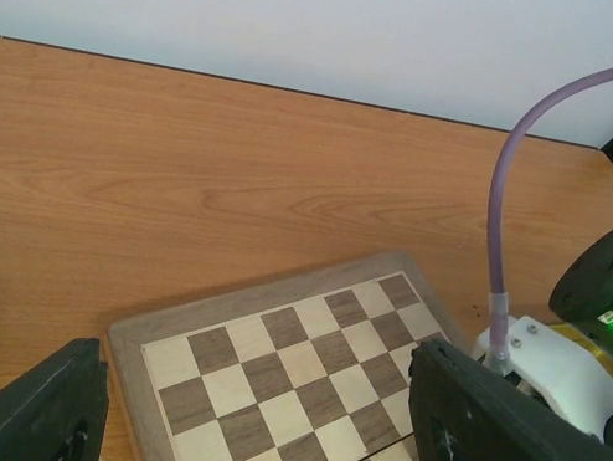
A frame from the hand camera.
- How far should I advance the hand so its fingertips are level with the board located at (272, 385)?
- It's 7.2 inches.
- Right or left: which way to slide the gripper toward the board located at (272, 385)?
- Looks like right.
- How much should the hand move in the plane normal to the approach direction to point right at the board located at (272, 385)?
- Go 0.4 inches right and 7.7 inches down.
